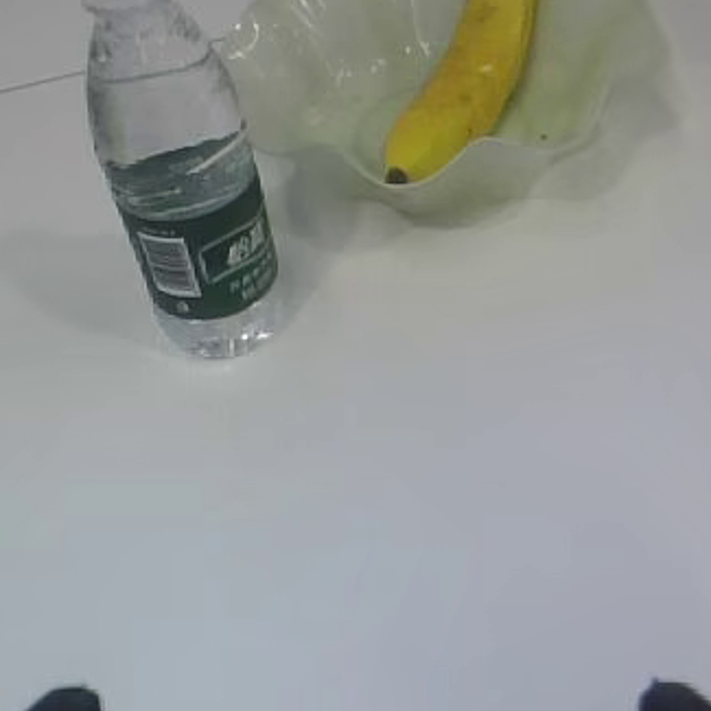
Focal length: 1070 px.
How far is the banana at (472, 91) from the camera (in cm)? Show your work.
True size ≈ 3.8 cm
Edges: (436, 71), (503, 108)
Size in the image = sqrt((503 - 436)^2 + (108 - 71)^2) = 77 px
Distance = focal length * true size / size in the image = 1070 * 3.8 / 77 = 52.8 cm
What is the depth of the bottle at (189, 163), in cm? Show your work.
True size ≈ 5.6 cm
Edges: (110, 186), (251, 146)
Size in the image = sqrt((251 - 110)^2 + (186 - 146)^2) = 147 px
Distance = focal length * true size / size in the image = 1070 * 5.6 / 147 = 40.8 cm
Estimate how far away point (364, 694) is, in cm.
37.0
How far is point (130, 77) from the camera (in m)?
0.38
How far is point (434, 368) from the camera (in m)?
0.46
